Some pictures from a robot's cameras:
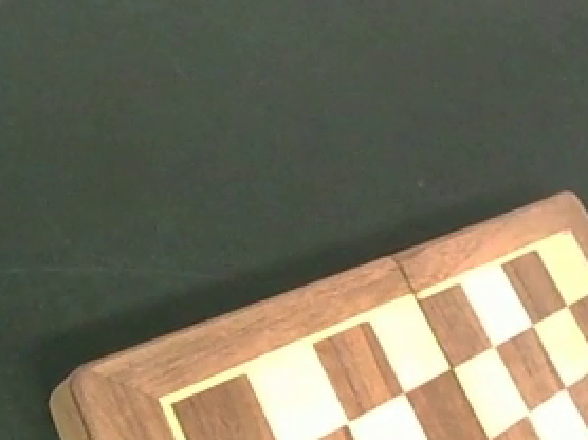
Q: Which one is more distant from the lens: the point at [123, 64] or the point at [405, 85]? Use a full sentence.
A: Between the point at [123, 64] and the point at [405, 85], the greater distance from the camera belongs to the point at [405, 85].
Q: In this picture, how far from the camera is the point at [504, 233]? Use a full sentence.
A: The distance between the lens and the point at [504, 233] is 38.5 cm.
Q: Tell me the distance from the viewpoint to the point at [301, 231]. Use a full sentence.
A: The point at [301, 231] lies at roughly 35.6 cm from the camera.
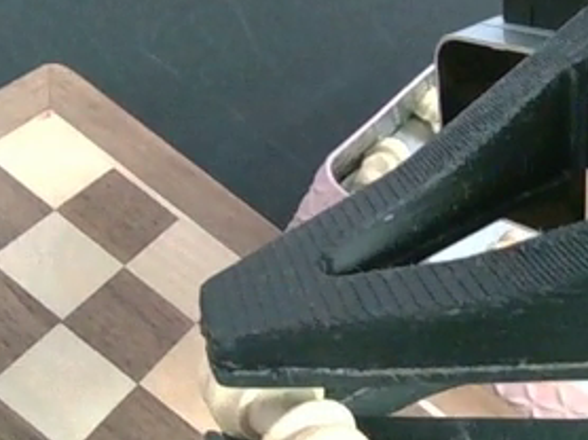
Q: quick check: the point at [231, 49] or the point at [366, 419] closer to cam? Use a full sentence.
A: Between the point at [231, 49] and the point at [366, 419], the one closer to the camera is the point at [366, 419].
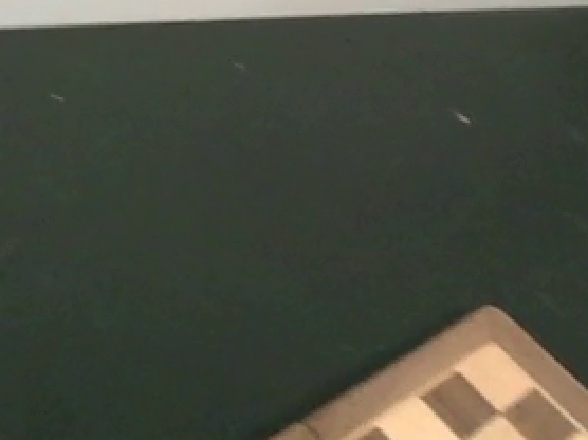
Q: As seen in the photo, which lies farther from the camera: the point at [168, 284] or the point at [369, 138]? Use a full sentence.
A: Between the point at [168, 284] and the point at [369, 138], the more distant from the lens is the point at [369, 138].
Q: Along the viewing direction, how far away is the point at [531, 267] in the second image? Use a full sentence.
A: The point at [531, 267] in the second image sits 8.3 cm from the camera.
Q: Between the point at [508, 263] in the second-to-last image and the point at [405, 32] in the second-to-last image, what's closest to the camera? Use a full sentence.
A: Looking at the point at [508, 263] in the second-to-last image and the point at [405, 32] in the second-to-last image, what sits nearer the lens is the point at [508, 263] in the second-to-last image.
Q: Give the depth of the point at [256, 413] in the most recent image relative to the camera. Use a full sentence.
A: The distance from the camera to the point at [256, 413] in the most recent image comes out to 41.0 cm.
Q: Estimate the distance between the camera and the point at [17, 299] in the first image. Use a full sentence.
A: The estimated depth of the point at [17, 299] in the first image from the camera is 28.0 cm.
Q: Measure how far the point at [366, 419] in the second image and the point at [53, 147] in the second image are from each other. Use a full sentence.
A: The point at [366, 419] in the second image and the point at [53, 147] in the second image are 21.9 cm apart.
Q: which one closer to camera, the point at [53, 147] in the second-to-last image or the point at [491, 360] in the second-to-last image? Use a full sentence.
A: Measured from the camera, the closer of the point at [53, 147] in the second-to-last image and the point at [491, 360] in the second-to-last image is the point at [491, 360] in the second-to-last image.
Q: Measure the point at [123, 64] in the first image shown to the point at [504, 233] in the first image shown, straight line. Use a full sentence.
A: The vector from the point at [123, 64] in the first image shown to the point at [504, 233] in the first image shown has a length of 18.8 cm.
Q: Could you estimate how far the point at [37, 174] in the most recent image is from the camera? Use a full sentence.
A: Seen from the camera, the point at [37, 174] in the most recent image lies at a depth of 49.6 cm.
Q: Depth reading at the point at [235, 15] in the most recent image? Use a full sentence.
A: The point at [235, 15] in the most recent image lies at roughly 70.5 cm from the camera.
